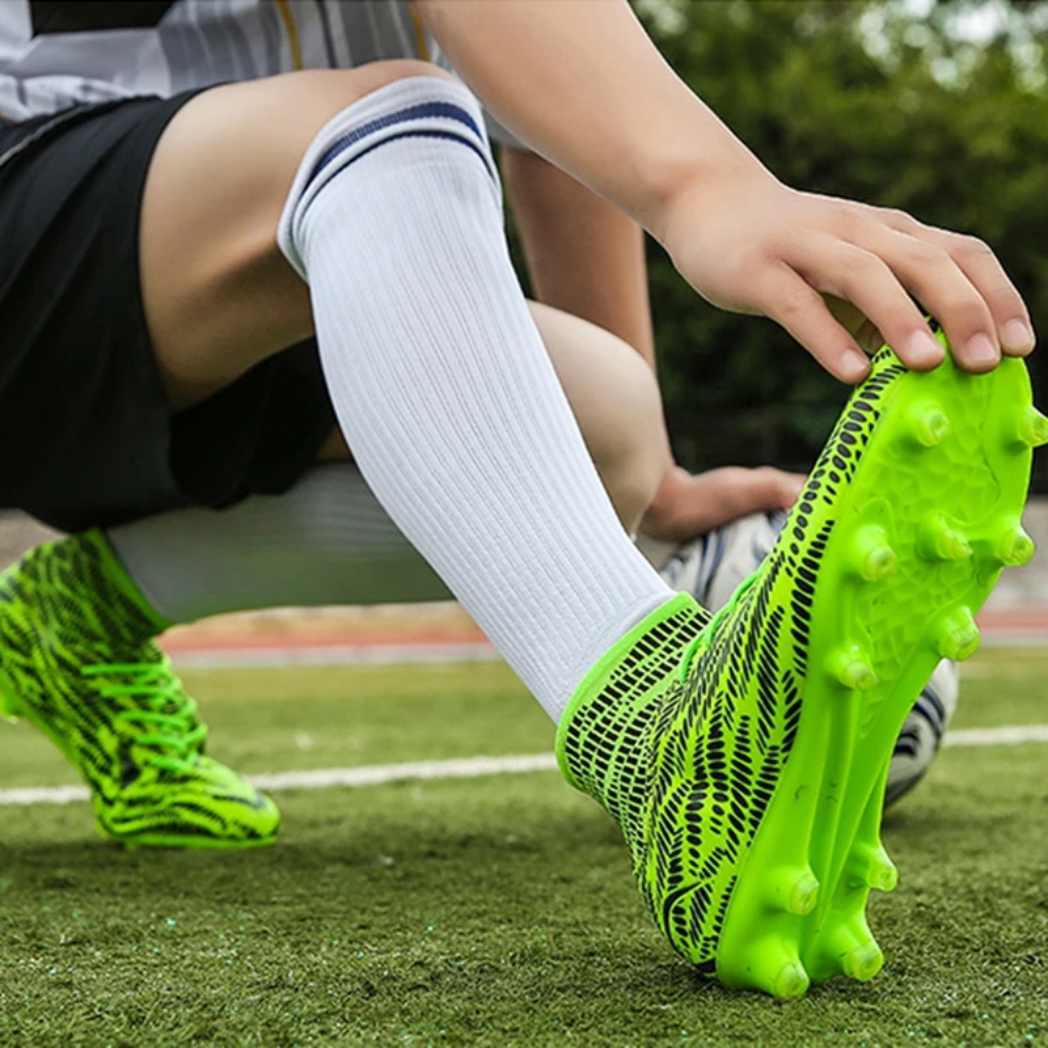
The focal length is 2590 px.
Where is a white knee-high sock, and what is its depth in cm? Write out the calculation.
Pixel: (457, 381)
Edge pixels: (347, 109), (573, 685)
Span in the image = sqrt((573 - 347)**2 + (685 - 109)**2) = 619 px
Real span ~ 29.0 cm
Distance from the camera = focal length * real span / span in the image = 2590 * 29.0 / 619 = 121.3 cm
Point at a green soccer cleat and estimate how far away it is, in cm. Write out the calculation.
Pixel: (808, 680)
Edge pixels: (672, 942), (1008, 360)
Span in the image = sqrt((1008 - 672)**2 + (942 - 360)**2) = 672 px
Real span ~ 28.0 cm
Distance from the camera = focal length * real span / span in the image = 2590 * 28.0 / 672 = 107.9 cm
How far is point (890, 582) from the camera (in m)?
1.046
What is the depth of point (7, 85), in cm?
153.0
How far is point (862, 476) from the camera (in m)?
1.038
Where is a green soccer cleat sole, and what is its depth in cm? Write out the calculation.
Pixel: (878, 653)
Edge pixels: (773, 993), (967, 375)
Span in the image = sqrt((967 - 773)**2 + (993 - 375)**2) = 648 px
Real span ~ 26.4 cm
Distance from the camera = focal length * real span / span in the image = 2590 * 26.4 / 648 = 105.5 cm
